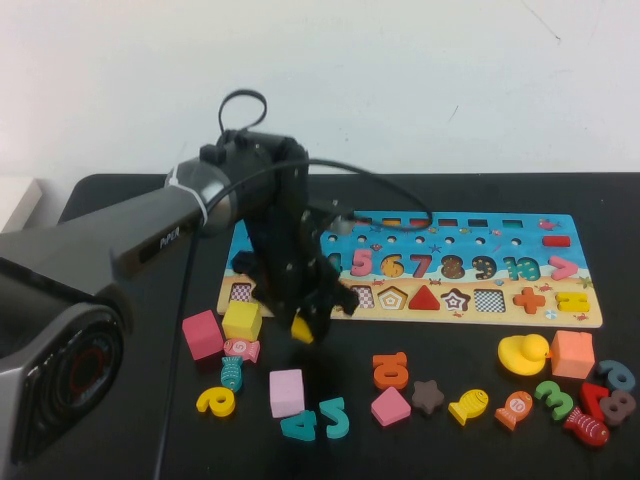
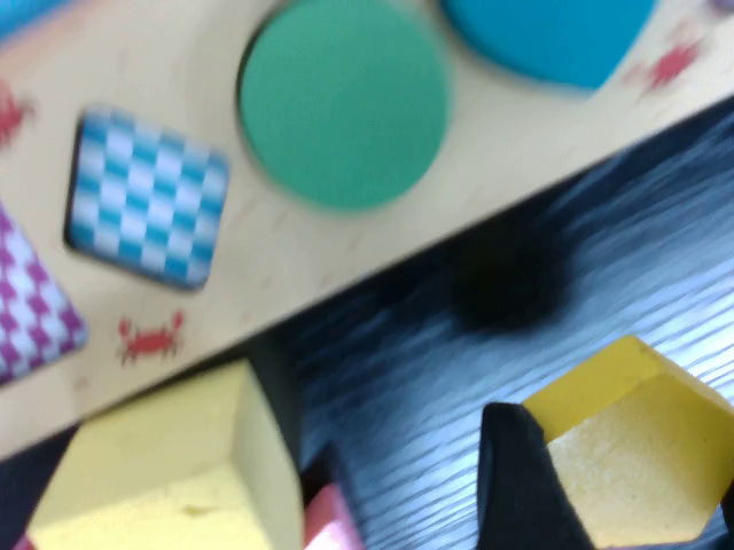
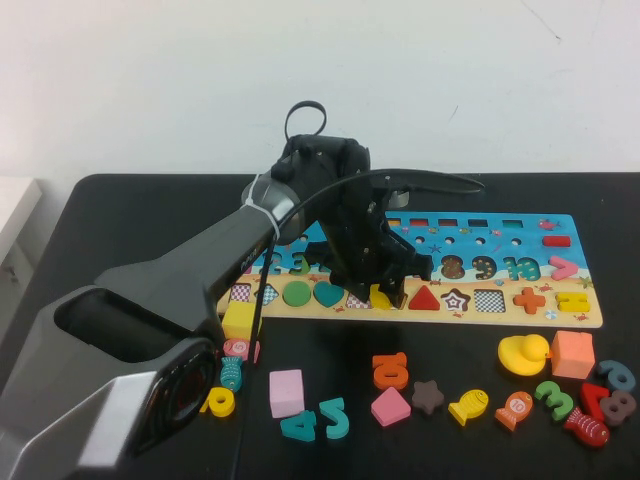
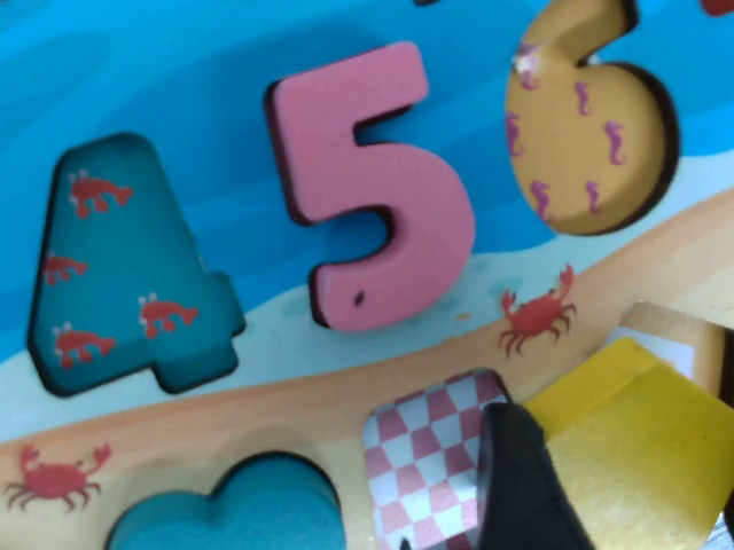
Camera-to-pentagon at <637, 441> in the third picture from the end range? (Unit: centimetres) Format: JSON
{"value_cm": 11.4}
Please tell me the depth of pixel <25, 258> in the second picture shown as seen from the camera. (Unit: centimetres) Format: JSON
{"value_cm": 12.4}
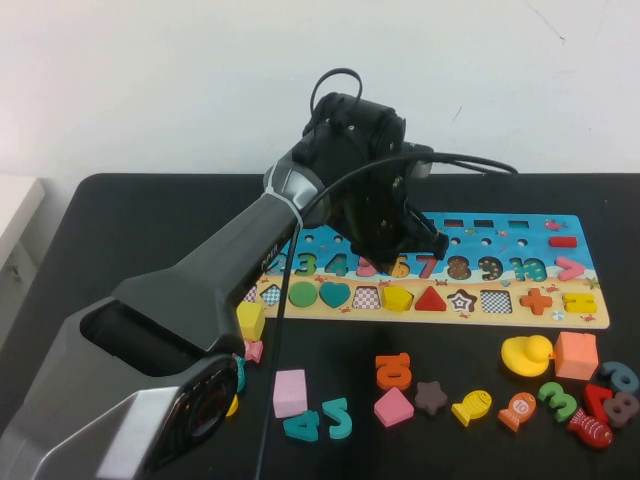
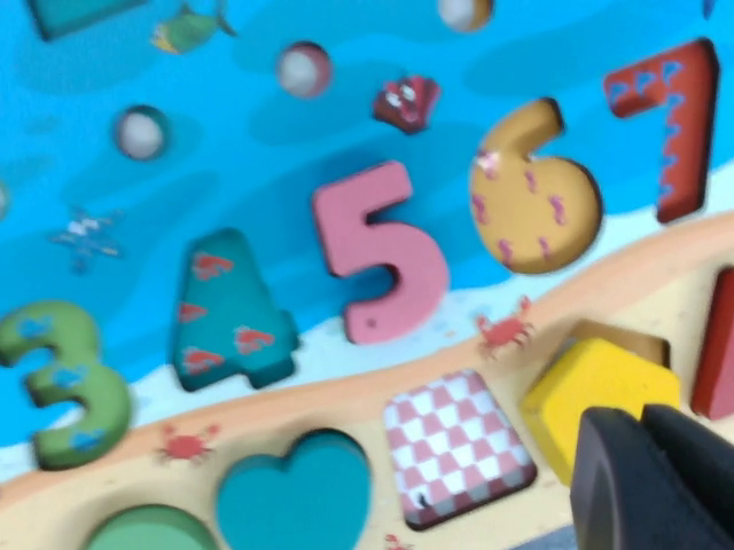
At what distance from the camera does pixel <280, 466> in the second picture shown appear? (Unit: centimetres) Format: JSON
{"value_cm": 13.8}
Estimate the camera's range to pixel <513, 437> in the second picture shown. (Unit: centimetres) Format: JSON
{"value_cm": 10.0}
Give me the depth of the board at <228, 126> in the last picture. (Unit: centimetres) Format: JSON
{"value_cm": 16.7}
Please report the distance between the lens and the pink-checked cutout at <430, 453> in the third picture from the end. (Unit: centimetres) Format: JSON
{"value_cm": 12.8}
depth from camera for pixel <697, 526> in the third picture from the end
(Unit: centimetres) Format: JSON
{"value_cm": 12.6}
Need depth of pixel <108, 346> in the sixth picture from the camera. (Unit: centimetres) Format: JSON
{"value_cm": 17.0}
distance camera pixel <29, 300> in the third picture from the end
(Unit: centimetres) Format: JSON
{"value_cm": 10.5}
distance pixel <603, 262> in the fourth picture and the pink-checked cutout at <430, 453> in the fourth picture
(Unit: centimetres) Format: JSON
{"value_cm": 4.6}
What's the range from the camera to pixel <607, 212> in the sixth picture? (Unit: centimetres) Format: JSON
{"value_cm": 17.5}
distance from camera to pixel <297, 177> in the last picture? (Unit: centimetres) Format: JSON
{"value_cm": 16.8}
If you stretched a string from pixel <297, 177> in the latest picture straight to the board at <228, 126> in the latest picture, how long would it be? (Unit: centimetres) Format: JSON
{"value_cm": 2.0}
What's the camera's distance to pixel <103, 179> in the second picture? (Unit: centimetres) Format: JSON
{"value_cm": 12.0}
